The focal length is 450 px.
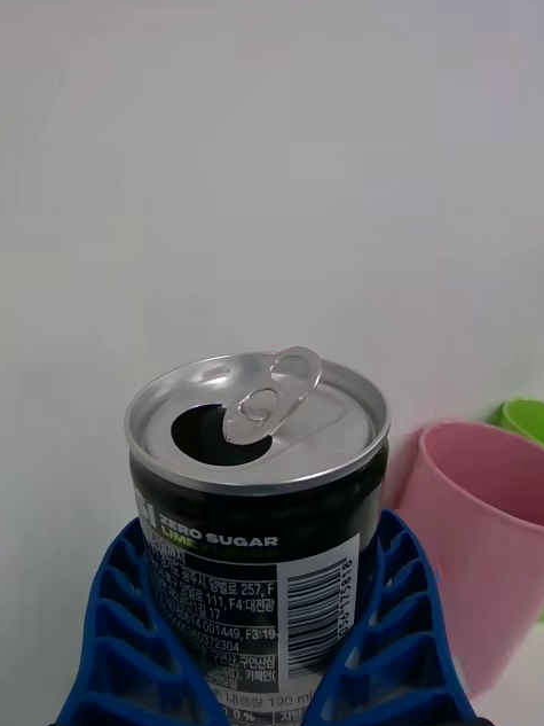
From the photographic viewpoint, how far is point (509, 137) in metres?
0.37

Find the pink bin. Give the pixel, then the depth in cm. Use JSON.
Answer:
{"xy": [478, 535], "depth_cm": 37.2}

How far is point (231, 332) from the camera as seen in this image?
28.7 centimetres

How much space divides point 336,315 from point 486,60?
0.704 ft

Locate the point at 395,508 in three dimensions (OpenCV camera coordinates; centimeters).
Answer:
(12.8, 15.1, 46.6)

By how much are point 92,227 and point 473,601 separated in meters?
0.42

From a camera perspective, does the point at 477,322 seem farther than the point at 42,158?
Yes

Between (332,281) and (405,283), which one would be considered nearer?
(332,281)

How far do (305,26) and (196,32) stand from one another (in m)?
0.07

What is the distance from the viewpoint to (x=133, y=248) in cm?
23.2

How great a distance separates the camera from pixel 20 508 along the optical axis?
251mm

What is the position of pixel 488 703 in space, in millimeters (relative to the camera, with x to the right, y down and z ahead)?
(214, 336, 441)

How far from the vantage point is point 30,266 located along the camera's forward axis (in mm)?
208

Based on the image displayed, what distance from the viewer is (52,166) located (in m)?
0.20

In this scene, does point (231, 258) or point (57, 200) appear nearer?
point (57, 200)

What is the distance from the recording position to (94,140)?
20.4 centimetres

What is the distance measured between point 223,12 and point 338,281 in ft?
0.56

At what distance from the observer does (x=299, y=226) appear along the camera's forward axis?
0.939ft
